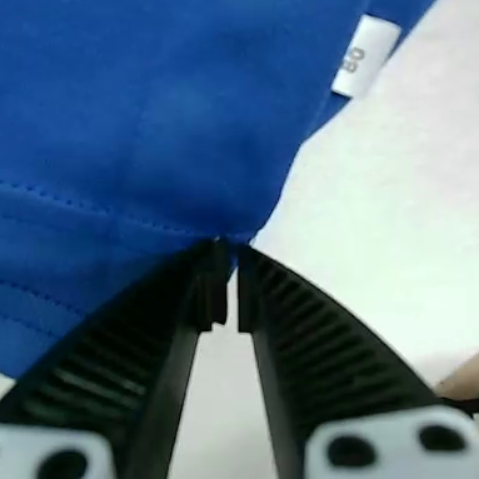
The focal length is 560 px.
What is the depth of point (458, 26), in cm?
11.4
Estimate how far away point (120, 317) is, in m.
0.10
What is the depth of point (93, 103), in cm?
11.1
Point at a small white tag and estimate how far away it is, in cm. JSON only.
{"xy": [374, 40], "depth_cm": 11.0}
